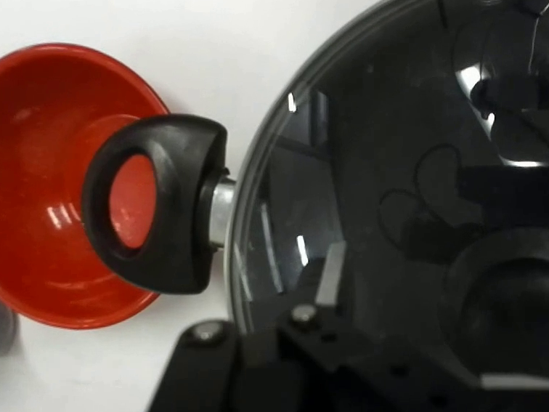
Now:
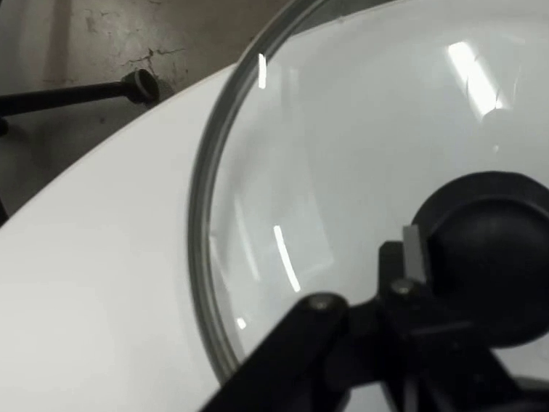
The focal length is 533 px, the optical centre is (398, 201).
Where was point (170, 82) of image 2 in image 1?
out of view
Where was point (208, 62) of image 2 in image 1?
out of view
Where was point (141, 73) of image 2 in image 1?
out of view
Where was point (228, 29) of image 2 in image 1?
out of view
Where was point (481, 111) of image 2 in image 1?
out of view
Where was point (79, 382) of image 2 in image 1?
out of view
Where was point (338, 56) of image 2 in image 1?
out of view
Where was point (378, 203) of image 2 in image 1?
out of view
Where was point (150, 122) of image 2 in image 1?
out of view
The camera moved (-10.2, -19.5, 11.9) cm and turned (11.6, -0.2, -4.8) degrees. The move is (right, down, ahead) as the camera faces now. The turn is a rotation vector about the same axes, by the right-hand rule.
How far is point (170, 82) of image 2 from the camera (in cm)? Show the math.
Match in image 1: out of view, so can't triangulate
Estimated depth ≈ 115.2 cm
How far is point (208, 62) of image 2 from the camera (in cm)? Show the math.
Match in image 1: out of view, so can't triangulate
Estimated depth ≈ 114.1 cm
